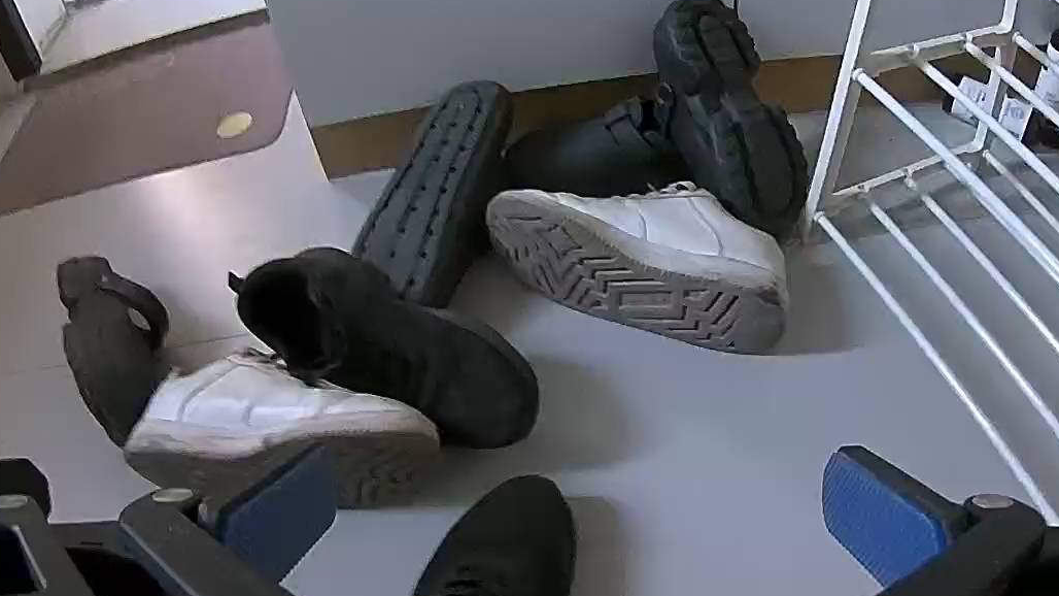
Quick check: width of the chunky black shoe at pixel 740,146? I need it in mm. about 101 mm
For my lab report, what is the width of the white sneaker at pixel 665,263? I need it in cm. about 12.6 cm
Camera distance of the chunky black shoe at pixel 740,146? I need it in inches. about 28.5 in
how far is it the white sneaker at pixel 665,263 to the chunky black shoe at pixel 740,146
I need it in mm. about 151 mm
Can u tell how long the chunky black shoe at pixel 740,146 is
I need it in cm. about 25.9 cm
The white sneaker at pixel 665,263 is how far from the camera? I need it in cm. about 66.3 cm
